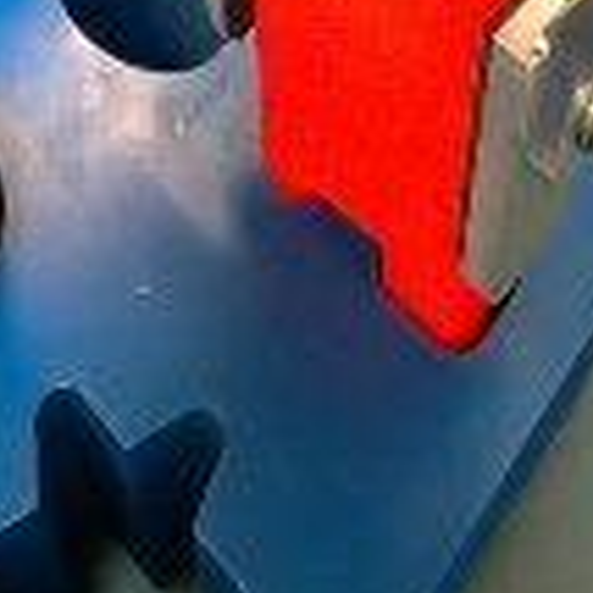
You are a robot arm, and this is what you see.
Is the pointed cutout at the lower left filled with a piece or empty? Empty
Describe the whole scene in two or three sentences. A smooth blue board with shaped cutouts fills most of the close-up, slightly blurry view. A bright red area with an irregular edge is at the top, next to a metallic grey part on the right. A pale grey surface shows past the board's edge at the lower right.
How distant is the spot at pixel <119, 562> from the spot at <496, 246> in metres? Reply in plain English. I'd say 0.101 metres.
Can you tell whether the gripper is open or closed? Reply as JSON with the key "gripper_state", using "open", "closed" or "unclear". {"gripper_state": "unclear"}
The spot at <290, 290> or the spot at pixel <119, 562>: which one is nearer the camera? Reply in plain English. the spot at <290, 290>
